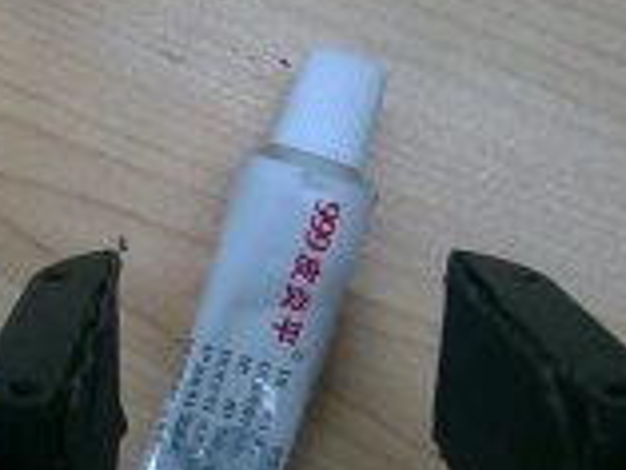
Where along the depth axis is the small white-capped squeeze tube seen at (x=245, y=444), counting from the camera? Roughly 5 inches
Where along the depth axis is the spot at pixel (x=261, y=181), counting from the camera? Roughly 5 inches
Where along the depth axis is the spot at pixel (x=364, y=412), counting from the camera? Roughly 6 inches
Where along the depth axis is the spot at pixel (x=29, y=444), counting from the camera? Roughly 3 inches
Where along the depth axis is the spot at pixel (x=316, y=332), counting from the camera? Roughly 5 inches
